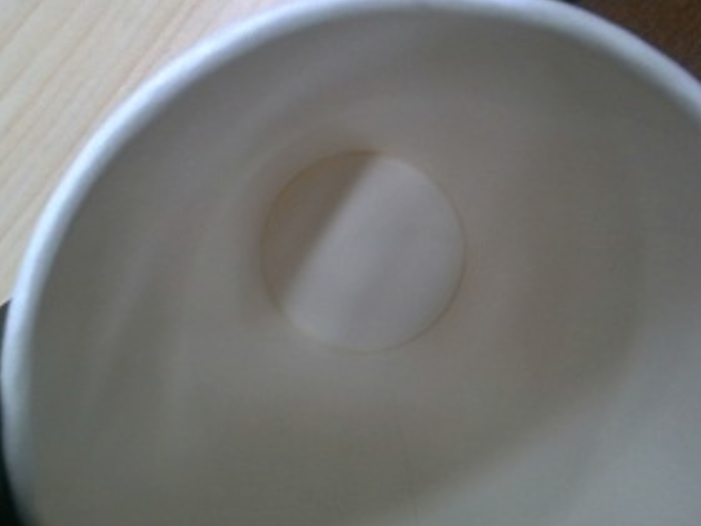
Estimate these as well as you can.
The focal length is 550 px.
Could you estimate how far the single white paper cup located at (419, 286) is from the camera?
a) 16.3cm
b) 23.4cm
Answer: a
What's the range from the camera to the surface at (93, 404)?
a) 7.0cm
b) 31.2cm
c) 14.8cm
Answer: a
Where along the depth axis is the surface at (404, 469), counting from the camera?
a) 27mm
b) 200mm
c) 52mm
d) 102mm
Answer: d
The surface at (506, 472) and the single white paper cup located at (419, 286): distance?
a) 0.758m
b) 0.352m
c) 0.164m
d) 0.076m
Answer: d
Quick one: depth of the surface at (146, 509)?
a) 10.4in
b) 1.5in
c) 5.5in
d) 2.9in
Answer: d
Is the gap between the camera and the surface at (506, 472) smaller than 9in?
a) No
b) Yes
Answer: b
